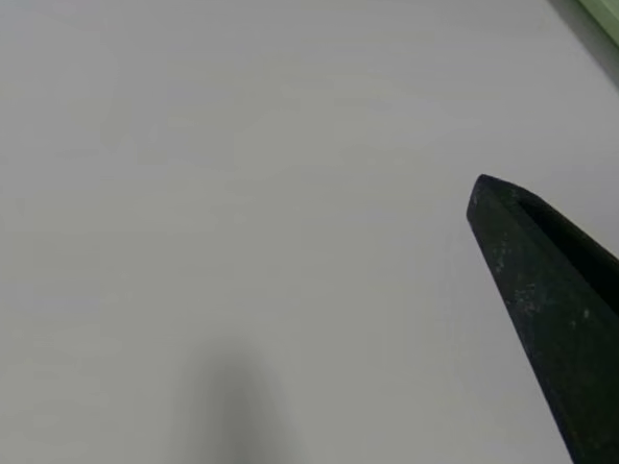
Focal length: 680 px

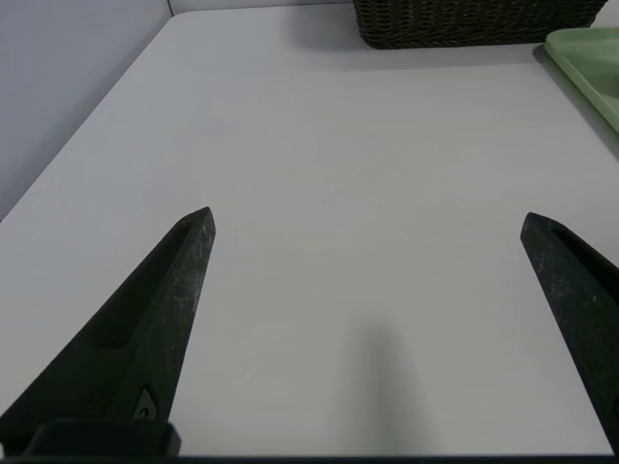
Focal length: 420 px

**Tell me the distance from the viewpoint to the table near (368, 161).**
The estimated depth of the table near (368, 161) from the camera is 30.0 cm.

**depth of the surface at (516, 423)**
The estimated depth of the surface at (516, 423) from the camera is 16.2 cm.

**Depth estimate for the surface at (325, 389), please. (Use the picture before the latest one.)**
The photo places the surface at (325, 389) at a depth of 20.2 cm.

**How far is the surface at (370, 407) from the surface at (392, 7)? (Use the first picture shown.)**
Measured point to point, the surface at (370, 407) and the surface at (392, 7) are 23.2 cm apart.

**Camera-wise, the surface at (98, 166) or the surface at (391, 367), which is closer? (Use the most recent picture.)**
The nearer to the camera, of the surface at (98, 166) and the surface at (391, 367), is the surface at (391, 367).

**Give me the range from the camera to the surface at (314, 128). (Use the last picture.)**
The photo places the surface at (314, 128) at a depth of 33.9 cm.

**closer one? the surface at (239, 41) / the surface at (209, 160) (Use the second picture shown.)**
Of the surface at (209, 160) and the surface at (239, 41), the one nearer the lens is the surface at (209, 160).

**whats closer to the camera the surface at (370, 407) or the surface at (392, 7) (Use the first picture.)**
Comparing how far the surface at (370, 407) and the surface at (392, 7) are from the camera, the nearer is the surface at (370, 407).

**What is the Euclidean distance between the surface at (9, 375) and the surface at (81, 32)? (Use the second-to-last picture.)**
The distance separating the surface at (9, 375) and the surface at (81, 32) is roughly 19.8 cm.

